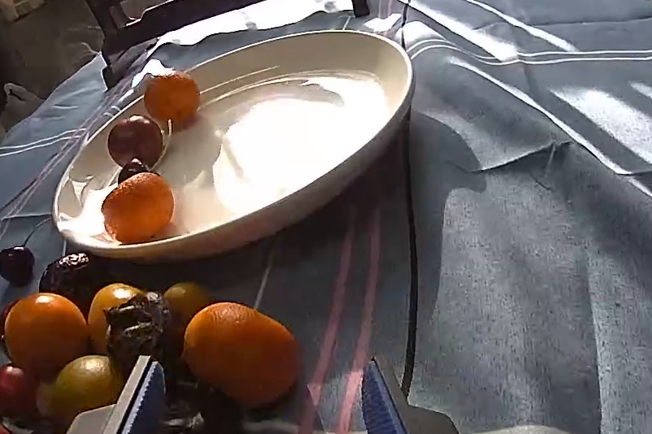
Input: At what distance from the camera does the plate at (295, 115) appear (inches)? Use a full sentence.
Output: From the lens, the plate at (295, 115) is about 13.5 in away.
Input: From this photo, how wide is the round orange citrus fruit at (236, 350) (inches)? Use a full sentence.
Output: For the round orange citrus fruit at (236, 350), the width is 1.2 in.
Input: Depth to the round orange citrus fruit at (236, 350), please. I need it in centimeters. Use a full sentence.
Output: The distance from the camera to the round orange citrus fruit at (236, 350) is 17.0 cm.
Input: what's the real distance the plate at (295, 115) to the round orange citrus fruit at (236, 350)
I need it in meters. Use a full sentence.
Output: The segment joining the plate at (295, 115) and the round orange citrus fruit at (236, 350) has a length of 0.215 m.
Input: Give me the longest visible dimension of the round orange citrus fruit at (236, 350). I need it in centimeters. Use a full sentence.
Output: The length of the round orange citrus fruit at (236, 350) is about 4.4 cm.
